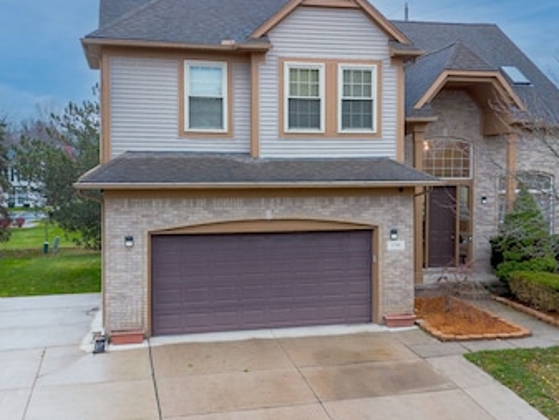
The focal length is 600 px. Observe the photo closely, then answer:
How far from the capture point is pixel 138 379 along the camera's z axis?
9.02 metres

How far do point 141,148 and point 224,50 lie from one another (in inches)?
99.1

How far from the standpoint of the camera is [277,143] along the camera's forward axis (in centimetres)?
1208

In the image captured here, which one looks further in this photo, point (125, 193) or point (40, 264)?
point (40, 264)

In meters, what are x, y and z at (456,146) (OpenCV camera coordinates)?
(4.74, -1.68, 15.52)

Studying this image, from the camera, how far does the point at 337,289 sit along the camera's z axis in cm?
1190

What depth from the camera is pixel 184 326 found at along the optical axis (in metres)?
11.3

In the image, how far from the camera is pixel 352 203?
38.4ft

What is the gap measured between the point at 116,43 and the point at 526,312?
999 cm

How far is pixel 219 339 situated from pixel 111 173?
3534 mm

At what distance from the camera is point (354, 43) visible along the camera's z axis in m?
12.1

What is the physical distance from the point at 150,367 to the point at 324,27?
7.27 metres

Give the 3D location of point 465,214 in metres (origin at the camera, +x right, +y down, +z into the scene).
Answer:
(4.98, 0.13, 15.61)

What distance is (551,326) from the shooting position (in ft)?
37.9

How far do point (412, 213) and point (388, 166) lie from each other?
105cm

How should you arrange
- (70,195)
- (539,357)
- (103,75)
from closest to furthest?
1. (539,357)
2. (103,75)
3. (70,195)

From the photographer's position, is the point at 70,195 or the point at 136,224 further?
the point at 70,195

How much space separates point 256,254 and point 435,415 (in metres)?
5.05

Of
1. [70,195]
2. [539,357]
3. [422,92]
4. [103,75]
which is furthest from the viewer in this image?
[70,195]

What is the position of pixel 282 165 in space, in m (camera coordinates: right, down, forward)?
(0.08, -0.89, 11.74)

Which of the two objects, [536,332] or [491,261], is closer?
[536,332]

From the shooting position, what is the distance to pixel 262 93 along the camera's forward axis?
39.1 ft

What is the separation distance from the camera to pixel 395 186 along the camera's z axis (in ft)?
37.6
